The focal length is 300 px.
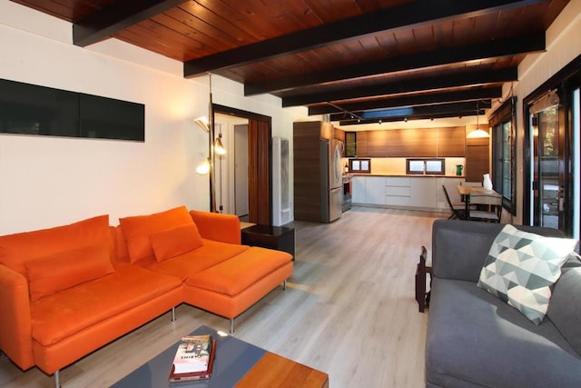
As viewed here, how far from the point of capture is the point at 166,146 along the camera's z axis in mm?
3646

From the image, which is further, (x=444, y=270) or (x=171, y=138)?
(x=171, y=138)

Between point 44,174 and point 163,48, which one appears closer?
point 44,174

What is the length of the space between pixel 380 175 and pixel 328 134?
272 cm

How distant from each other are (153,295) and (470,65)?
458 centimetres

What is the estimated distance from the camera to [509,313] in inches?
69.8

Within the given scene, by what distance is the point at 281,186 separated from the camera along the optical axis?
612 centimetres

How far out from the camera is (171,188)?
371cm

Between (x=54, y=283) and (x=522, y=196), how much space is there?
16.8 feet

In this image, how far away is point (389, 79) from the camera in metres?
4.65

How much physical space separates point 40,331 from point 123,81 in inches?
95.5

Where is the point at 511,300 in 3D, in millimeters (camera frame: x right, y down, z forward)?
(1332, 640, 1831)

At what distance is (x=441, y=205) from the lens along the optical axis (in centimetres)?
799

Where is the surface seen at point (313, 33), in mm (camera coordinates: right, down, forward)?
(215, -1490, 2818)

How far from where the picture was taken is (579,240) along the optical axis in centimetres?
258

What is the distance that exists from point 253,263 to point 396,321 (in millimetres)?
1335

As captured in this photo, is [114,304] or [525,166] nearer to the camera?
[114,304]

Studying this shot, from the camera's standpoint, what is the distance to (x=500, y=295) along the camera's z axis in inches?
75.8

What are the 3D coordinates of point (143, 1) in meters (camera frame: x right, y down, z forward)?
(-1.06, -1.39, 2.19)

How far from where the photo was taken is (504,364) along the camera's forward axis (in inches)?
55.1

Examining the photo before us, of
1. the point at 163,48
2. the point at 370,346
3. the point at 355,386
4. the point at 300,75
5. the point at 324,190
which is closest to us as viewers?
the point at 355,386

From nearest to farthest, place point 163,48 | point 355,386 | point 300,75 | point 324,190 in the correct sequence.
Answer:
point 355,386
point 163,48
point 300,75
point 324,190

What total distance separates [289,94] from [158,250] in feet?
13.1
